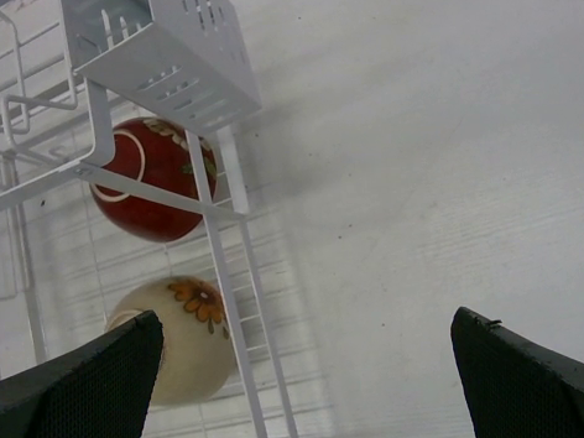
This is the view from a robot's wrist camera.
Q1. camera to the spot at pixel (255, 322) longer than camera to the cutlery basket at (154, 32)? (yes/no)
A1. yes

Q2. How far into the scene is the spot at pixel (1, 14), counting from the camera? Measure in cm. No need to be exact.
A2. 63 cm

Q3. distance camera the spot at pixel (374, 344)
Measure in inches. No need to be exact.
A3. 16 in

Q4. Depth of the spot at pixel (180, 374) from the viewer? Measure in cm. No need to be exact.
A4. 38 cm

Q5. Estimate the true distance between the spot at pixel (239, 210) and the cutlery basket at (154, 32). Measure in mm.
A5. 212 mm

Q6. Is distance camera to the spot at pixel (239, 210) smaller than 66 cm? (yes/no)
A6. yes

